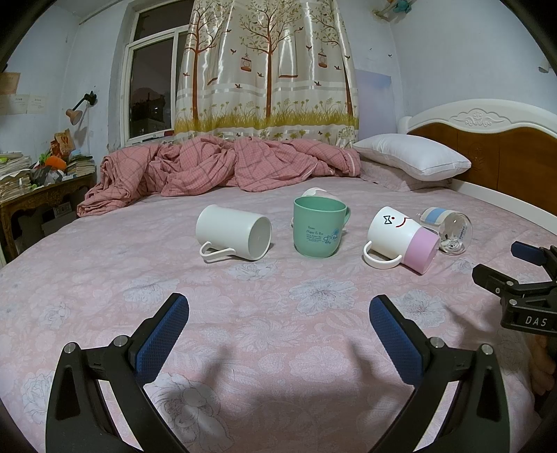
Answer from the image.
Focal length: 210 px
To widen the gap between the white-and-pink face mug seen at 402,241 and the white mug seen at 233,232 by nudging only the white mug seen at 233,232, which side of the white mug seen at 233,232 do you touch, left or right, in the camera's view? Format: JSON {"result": "right"}
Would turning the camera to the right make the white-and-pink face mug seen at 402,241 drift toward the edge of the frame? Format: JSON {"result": "no"}
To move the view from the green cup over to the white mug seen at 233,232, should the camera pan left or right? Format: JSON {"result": "left"}
